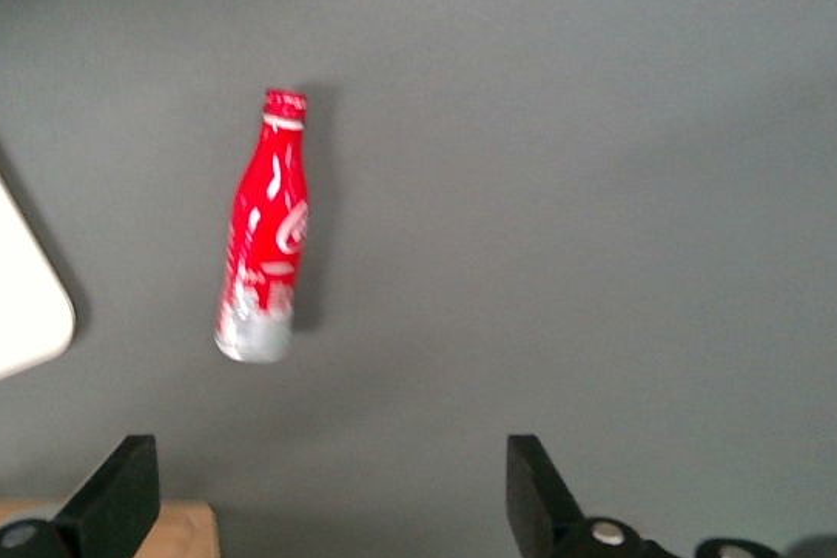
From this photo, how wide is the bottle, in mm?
51mm
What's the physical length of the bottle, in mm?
188mm
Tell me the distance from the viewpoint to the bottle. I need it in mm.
389mm
